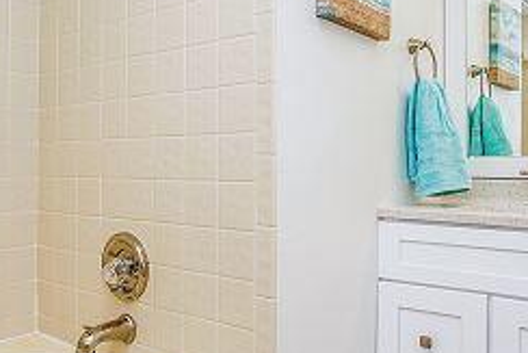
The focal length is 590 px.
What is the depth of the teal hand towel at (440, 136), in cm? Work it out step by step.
Endpoints: (421, 77), (441, 196)
True span ≈ 35.6 cm
Span in the image = √((441 − 421)² + (196 − 77)²) = 121 px
Distance from the camera = focal length × true span ÷ span in the image = 590 × 35.6 ÷ 121 = 173.6 cm
